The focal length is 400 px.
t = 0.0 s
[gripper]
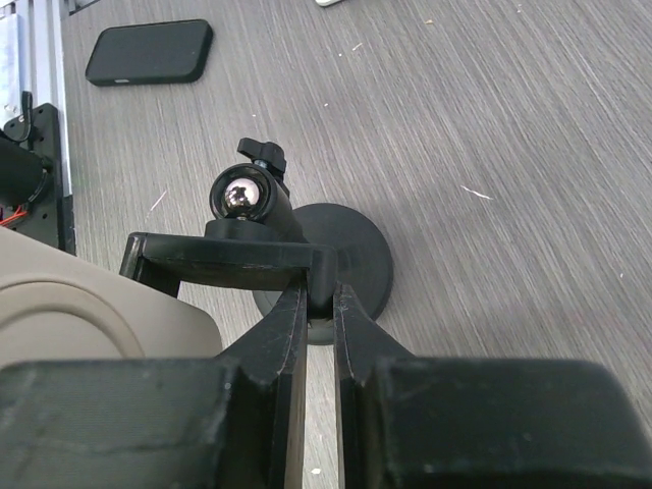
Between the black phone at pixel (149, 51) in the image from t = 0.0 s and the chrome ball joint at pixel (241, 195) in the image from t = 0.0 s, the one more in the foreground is the chrome ball joint.
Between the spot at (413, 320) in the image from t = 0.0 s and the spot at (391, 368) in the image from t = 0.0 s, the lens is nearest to the spot at (391, 368) in the image from t = 0.0 s.
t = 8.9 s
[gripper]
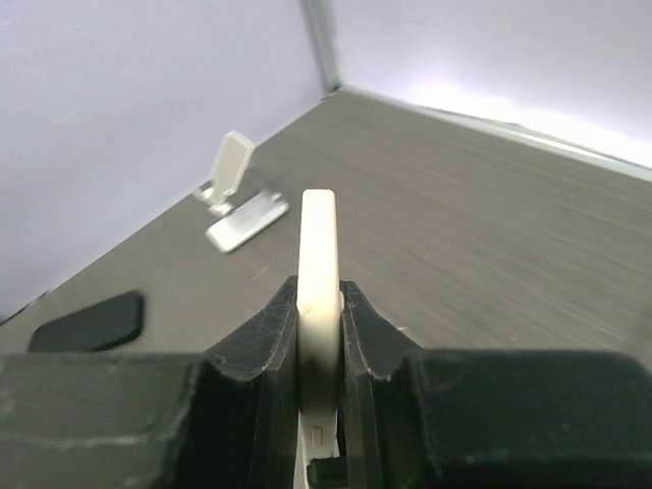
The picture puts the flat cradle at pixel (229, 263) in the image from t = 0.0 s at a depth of 13.0 centimeters.
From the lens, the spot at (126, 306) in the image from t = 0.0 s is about 11.6 centimeters away.
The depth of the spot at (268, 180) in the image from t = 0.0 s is 15.4 centimeters.
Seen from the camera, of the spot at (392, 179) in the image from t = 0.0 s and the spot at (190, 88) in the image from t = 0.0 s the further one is the spot at (190, 88) in the image from t = 0.0 s.
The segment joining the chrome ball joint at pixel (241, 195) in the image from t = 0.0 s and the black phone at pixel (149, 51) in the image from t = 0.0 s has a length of 38.6 centimeters.
